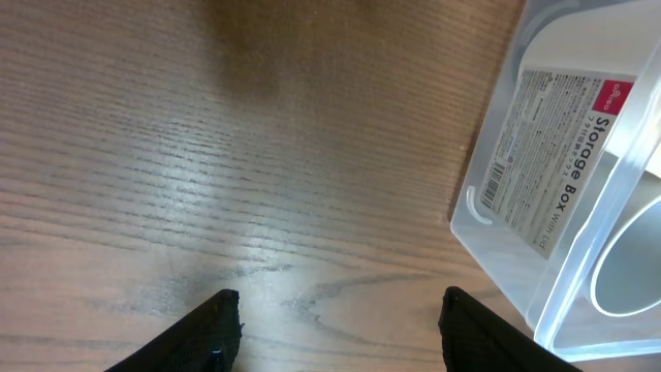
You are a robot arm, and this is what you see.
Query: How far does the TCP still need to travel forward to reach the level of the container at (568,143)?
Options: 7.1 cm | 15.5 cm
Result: 7.1 cm
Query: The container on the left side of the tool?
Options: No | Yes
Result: No
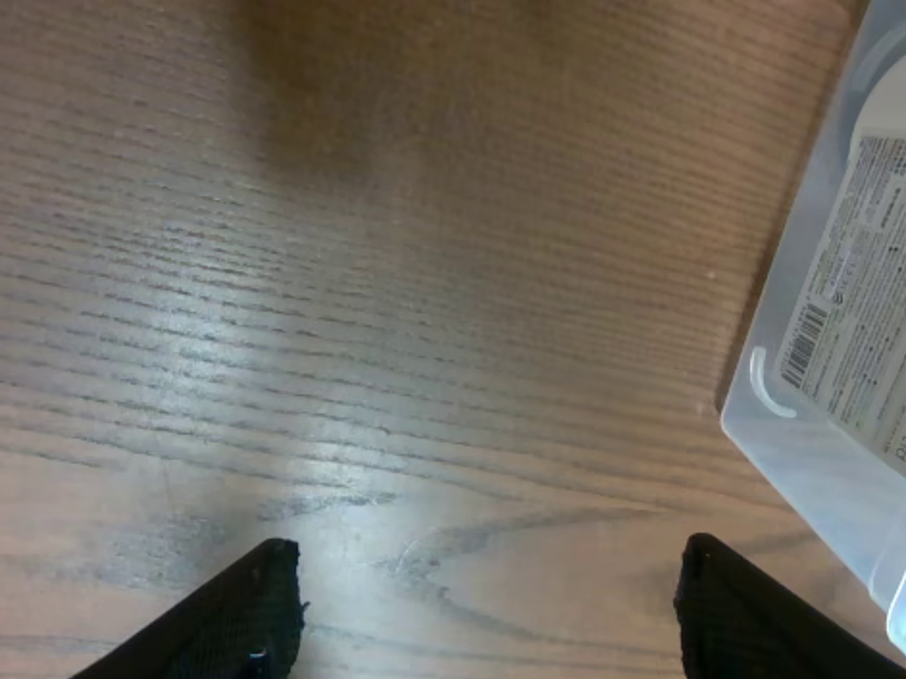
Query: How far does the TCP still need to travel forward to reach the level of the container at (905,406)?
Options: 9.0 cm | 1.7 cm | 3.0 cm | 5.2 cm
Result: 5.2 cm
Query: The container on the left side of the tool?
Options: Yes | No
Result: No
